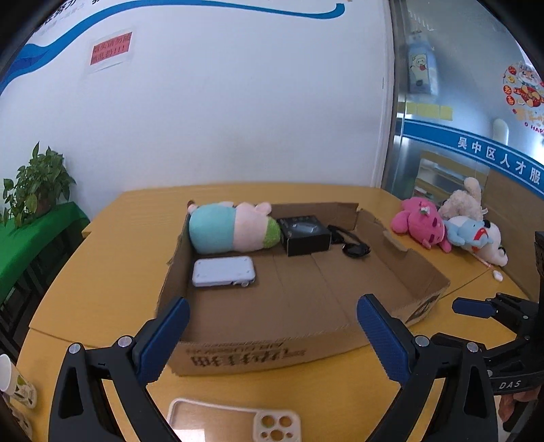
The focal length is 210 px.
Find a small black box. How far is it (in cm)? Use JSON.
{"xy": [305, 235], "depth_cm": 44.0}
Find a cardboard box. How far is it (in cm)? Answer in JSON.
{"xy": [295, 315], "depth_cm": 30.9}
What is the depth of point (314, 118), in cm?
84.7
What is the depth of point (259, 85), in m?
0.725
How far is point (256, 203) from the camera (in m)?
0.722
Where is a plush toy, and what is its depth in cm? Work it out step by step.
Position in the image: (220, 227)
Endpoints: (189, 229), (278, 224)
Size in the image = √((278 − 189)² + (229 − 224)²) = 89 px
Real size ≈ 17.8 cm
Depth = focal length × real size / size in the image = 210 × 17.8 / 89 = 42.0 cm
